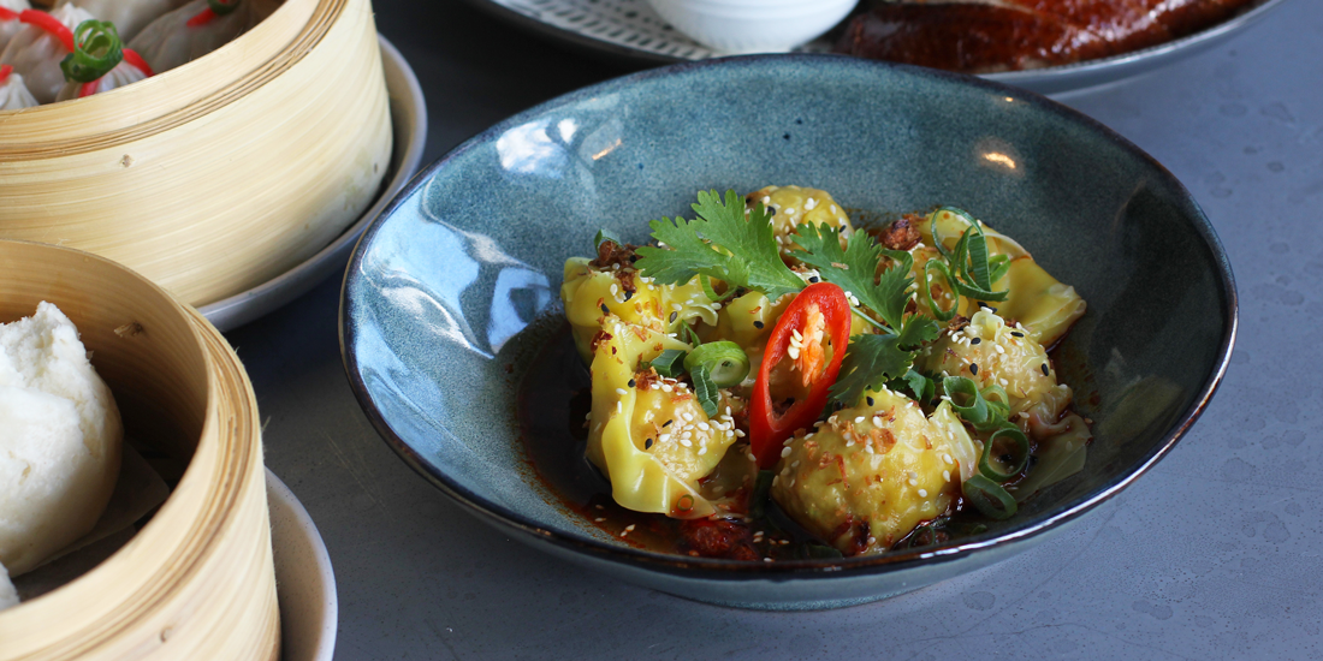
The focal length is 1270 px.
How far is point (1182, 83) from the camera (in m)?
0.45
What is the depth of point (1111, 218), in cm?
33.0
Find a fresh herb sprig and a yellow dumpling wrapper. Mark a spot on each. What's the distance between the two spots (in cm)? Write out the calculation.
Fresh herb sprig: pixel (719, 248), depth ≈ 31.2 cm
Yellow dumpling wrapper: pixel (651, 427), depth ≈ 29.8 cm
Offset in the image plane ≈ 4.6 cm
Depth offset = 31.2 - 29.8 = 1.4 cm
Straight-line distance = √(offset in the image plane² + depth offset²) = √(4.6² + 1.4²) = 4.8 cm
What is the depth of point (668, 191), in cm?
36.7
